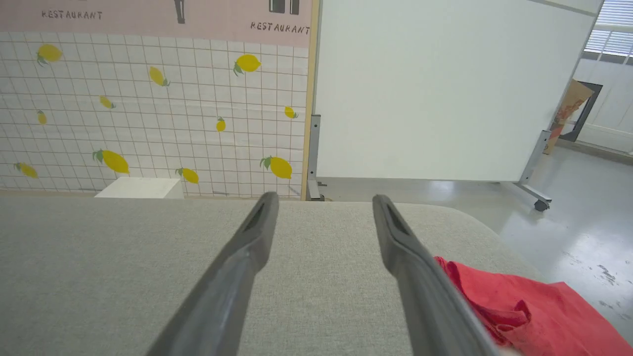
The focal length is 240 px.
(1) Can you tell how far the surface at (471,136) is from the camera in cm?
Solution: 112.7 cm
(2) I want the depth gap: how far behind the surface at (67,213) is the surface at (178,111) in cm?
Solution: 45.0 cm
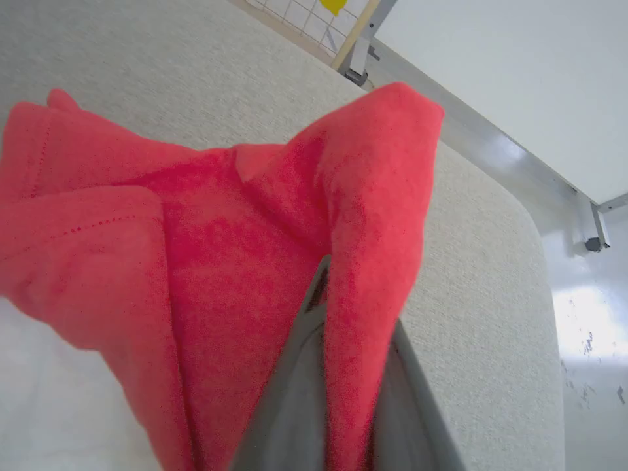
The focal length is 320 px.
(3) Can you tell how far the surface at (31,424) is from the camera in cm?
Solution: 13.2 cm
